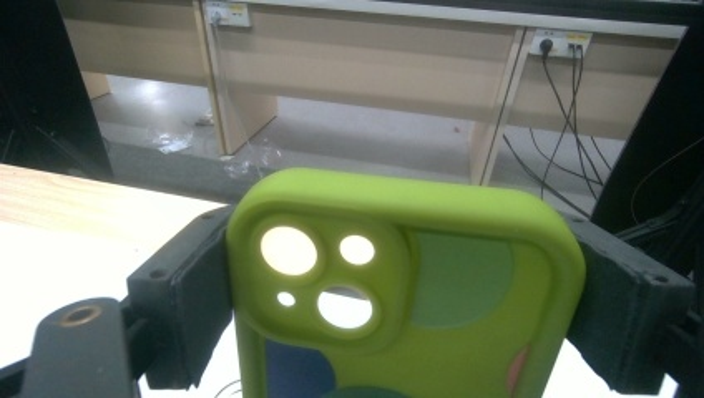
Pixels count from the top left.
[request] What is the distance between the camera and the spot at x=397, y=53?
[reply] Somewhere near 1.36 meters.
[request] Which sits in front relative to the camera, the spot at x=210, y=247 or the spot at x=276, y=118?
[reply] The spot at x=210, y=247, it seems.
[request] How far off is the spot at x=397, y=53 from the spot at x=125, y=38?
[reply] About 1.17 meters apart.
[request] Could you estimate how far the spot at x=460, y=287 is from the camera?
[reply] Roughly 0.08 meters.
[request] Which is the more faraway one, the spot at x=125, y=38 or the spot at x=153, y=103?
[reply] The spot at x=153, y=103 is the more distant one.
